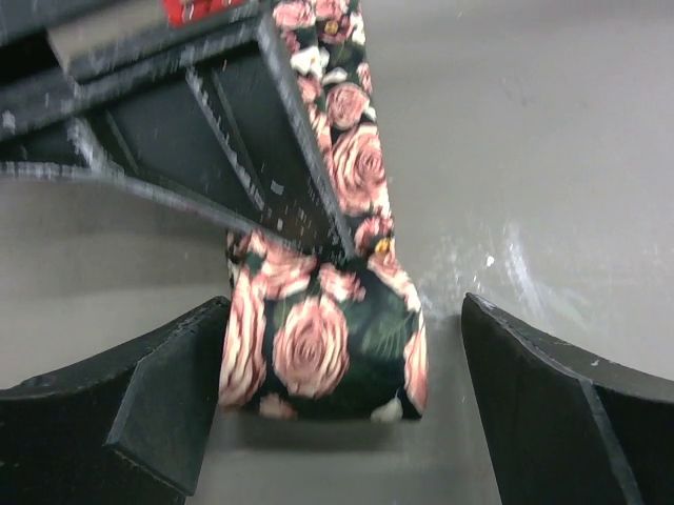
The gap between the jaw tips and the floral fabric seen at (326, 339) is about 1.8 inches.
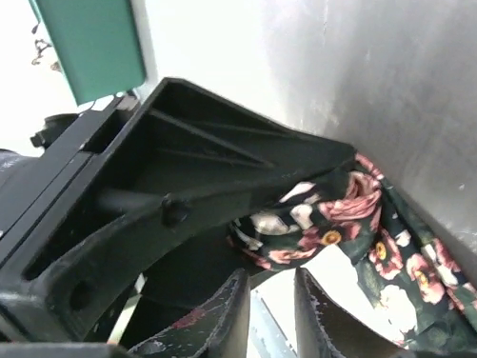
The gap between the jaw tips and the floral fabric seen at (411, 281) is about 2.1 inches.
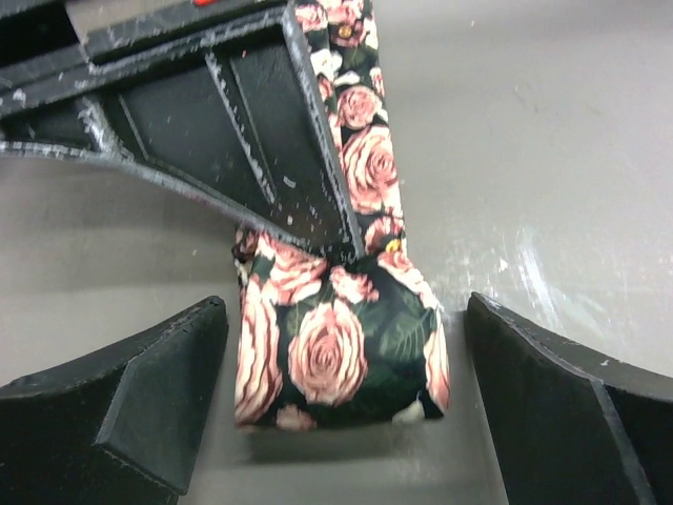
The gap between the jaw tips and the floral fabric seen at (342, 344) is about 1.8 inches.
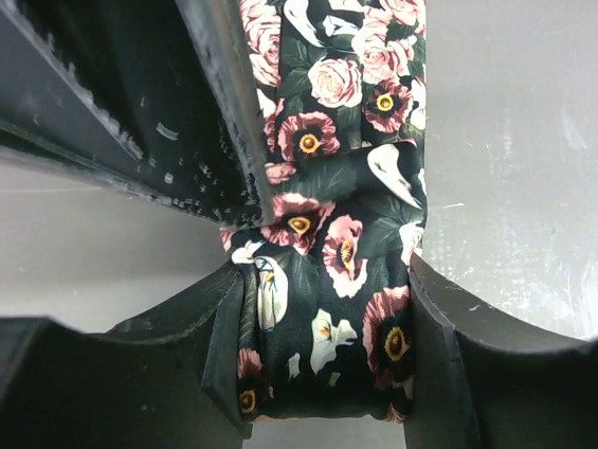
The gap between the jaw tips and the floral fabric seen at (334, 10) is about 3.1 inches.
